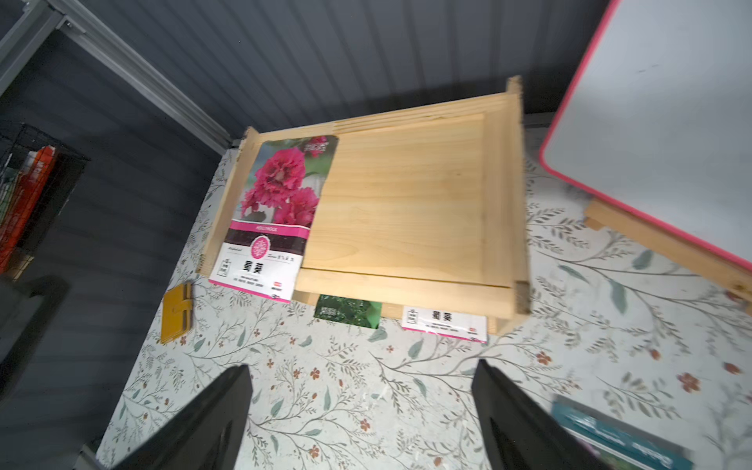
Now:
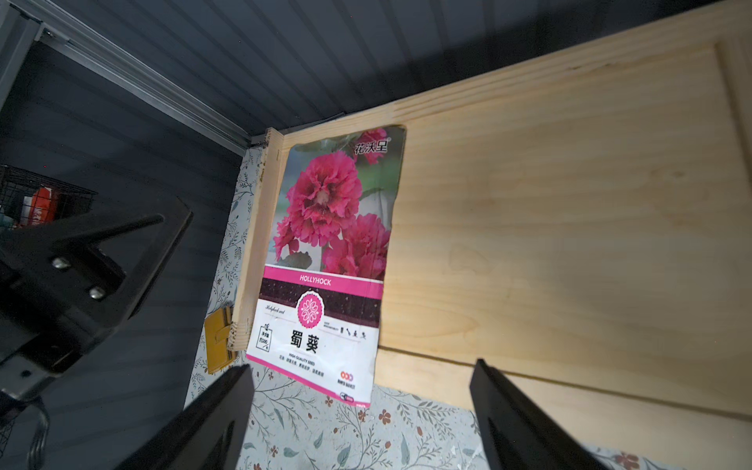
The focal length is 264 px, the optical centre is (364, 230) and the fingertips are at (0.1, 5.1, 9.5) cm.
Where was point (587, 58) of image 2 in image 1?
[433, 112]
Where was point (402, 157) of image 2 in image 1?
[334, 155]
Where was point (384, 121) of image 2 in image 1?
[327, 132]
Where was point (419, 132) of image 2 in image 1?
[346, 141]
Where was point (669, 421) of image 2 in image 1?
[433, 288]
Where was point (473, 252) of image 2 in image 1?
[362, 211]
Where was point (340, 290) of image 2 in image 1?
[282, 234]
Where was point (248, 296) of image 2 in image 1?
[216, 240]
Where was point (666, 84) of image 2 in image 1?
[462, 131]
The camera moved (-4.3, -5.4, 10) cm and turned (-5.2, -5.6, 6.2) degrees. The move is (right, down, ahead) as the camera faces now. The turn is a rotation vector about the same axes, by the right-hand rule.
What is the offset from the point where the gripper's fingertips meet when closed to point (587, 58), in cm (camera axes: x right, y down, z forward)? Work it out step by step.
Match in image 1: (433, 112)
Lens distortion: small
Without the rotation = (433, 112) rotated by (5.2, 5.6, -6.2) degrees = (450, 69)
Parallax in x = 450 - 587 = -137 px
Pixels from centre = 450 - 364 = 86 px
Depth = (focal length * move right - pixels from centre * move ahead) / parallax = (264 * (-4.3) - 86 * 10) / (-137) = (-1135.2 - 860) / (-137) = -1995.2 / (-137) = 14.6 cm
Right of the camera: about 12.4 cm
Down from the camera: about -8.9 cm
Offset = (right, down, depth) - fingertips = (12.4, -8.9, 14.6) - (0.1, 5.1, 9.5) = (12.3, -14.0, 5.1) cm
Is that point where the fingertips would close? no
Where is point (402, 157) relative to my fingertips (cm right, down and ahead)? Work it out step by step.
Match in image 1: (334, 155)
Lens distortion: small
Without the rotation = (334, 155) rotated by (5.2, 5.6, -6.2) degrees = (350, 131)
Parallax in x = 350 - 402 = -52 px
Pixels from centre = 350 - 364 = -14 px
Depth = (focal length * move right - pixels from centre * move ahead) / parallax = (264 * (-4.3) - (-14) * 10) / (-52) = (-1135.2 - (-140)) / (-52) = -995.2 / (-52) = 19.1 cm
Right of the camera: about 2.8 cm
Down from the camera: about -4.9 cm
Offset = (right, down, depth) - fingertips = (2.8, -4.9, 19.1) - (0.1, 5.1, 9.5) = (2.7, -10.0, 9.6) cm
Is that point where the fingertips would close? no
